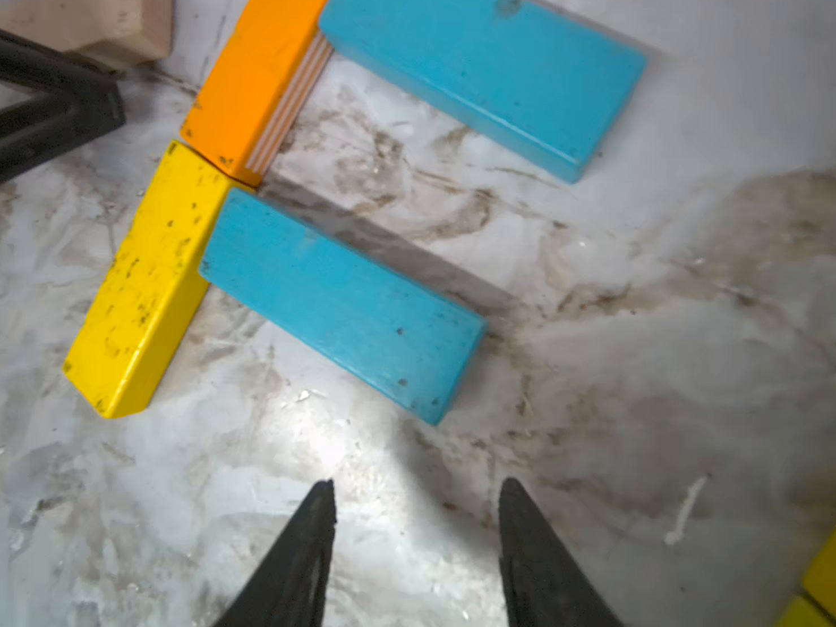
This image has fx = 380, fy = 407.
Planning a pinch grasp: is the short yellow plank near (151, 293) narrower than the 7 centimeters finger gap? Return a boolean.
true

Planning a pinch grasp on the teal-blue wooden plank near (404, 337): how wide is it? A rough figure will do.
3 centimeters

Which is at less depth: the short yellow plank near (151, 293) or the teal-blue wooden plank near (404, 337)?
the teal-blue wooden plank

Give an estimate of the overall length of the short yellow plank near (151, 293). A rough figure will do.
9 centimeters

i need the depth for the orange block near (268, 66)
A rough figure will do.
12 centimeters

